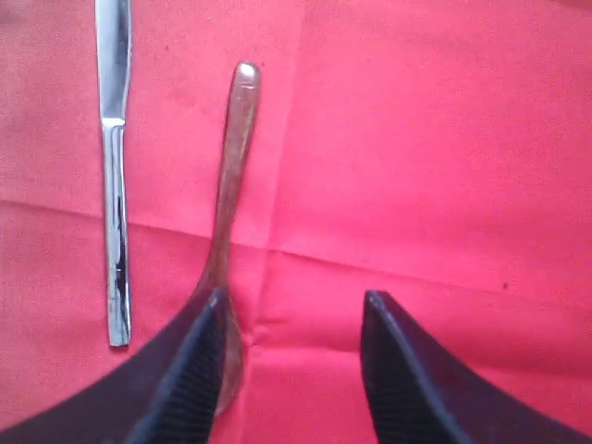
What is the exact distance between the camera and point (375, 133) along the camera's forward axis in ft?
0.81

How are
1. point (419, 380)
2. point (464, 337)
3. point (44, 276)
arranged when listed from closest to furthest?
point (419, 380), point (44, 276), point (464, 337)

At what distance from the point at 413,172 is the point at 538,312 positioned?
104mm

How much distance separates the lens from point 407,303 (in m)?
0.24

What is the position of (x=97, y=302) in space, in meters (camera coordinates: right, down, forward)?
(-0.097, 0.050, 0.227)

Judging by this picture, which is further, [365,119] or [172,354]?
[365,119]

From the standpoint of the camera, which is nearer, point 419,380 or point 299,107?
point 419,380

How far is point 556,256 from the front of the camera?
0.26 metres

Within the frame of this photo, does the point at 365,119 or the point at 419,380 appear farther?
the point at 365,119

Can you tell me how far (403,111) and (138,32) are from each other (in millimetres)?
145

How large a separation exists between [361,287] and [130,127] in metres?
0.14

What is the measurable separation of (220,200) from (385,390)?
15.4cm

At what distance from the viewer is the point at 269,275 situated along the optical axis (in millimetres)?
237

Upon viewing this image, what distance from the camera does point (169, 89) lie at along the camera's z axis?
235 mm

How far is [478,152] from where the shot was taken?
25.2 cm

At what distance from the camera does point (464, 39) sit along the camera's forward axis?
0.25 meters

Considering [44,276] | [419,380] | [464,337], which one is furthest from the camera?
[464,337]

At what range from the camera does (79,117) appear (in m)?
0.23

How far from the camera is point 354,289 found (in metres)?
0.24

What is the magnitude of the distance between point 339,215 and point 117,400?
182 millimetres

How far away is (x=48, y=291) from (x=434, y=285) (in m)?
0.20

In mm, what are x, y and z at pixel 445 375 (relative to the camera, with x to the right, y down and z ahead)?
(26, 30, 79)

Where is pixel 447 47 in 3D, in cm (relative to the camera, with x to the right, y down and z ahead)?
(8.4, -8.5, 25.3)
